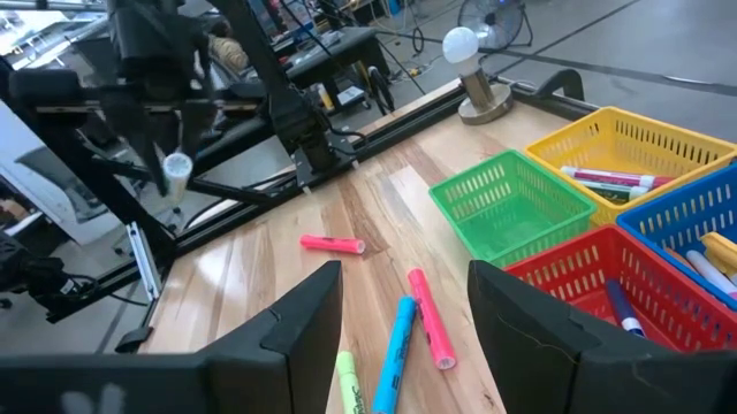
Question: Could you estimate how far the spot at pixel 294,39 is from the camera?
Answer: 144.1 cm

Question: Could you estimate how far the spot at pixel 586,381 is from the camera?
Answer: 5.7 cm

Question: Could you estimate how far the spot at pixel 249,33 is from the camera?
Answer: 59.0 cm

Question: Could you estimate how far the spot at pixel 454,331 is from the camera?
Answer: 34.7 cm

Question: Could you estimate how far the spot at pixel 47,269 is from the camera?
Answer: 71.3 cm

